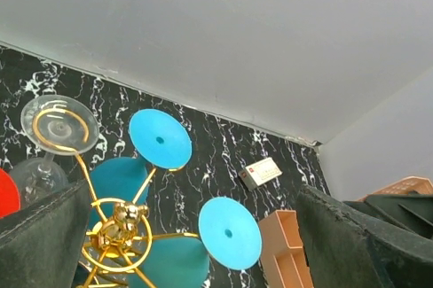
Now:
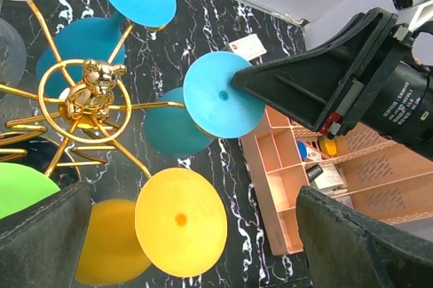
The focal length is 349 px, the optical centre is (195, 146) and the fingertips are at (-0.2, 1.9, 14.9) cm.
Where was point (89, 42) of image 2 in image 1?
[119, 179]
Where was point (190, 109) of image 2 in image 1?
[204, 239]
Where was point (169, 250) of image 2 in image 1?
out of view
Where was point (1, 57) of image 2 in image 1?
[47, 190]
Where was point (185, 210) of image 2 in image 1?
out of view
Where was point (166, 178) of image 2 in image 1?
out of view
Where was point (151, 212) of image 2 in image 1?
out of view
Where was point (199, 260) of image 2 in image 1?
out of view
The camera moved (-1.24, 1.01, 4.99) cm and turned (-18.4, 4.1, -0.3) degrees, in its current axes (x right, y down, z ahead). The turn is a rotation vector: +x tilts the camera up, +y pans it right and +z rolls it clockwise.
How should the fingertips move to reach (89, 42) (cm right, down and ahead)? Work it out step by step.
In image 1: (119, 179)
Lens distortion: small
With the camera's turn undone = (119, 179) rotated by (18.4, -4.1, 0.3) degrees = (90, 64)
Parallax in y = 64 - 42 = 22 px
Pixels from centre = 64 - 146 = -82 px
Depth = (focal length * move down - pixels from centre * move ahead) / parallax = (349 * 1.01 - (-82) * 4.99) / 22 = (352.49 - (-409.18)) / 22 = 761.67 / 22 = 34.6 cm
Right of the camera ≈ -10.7 cm
Down from the camera ≈ -10.4 cm
From the fingertips = (right, down, depth) - fingertips = (-10.7, -10.4, 34.6) - (-0.2, 1.9, 14.9) = (-10.5, -12.3, 19.7) cm
Between the fingers? no
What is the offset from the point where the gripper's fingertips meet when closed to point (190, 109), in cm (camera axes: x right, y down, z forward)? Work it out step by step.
In image 1: (204, 239)
Lens distortion: small
With the camera's turn undone = (204, 239) rotated by (18.4, -4.1, 0.3) degrees = (179, 125)
Parallax in y = 125 - 109 = 16 px
Pixels from centre = 125 - 146 = -21 px
Depth = (focal length * move down - pixels from centre * move ahead) / parallax = (349 * 1.01 - (-21) * 4.99) / 16 = (352.49 - (-104.79)) / 16 = 457.28 / 16 = 28.6 cm
Right of the camera = (x - centre x) * depth / focal length = (190 - 195) * 28.6 / 349 = -0.4 cm
Down from the camera = (y - centre y) * depth / focal length = (109 - 146) * 28.6 / 349 = -3.0 cm
From the fingertips = (right, down, depth) - fingertips = (-0.4, -3.0, 28.6) - (-0.2, 1.9, 14.9) = (-0.2, -4.9, 13.7) cm
Between the fingers? no
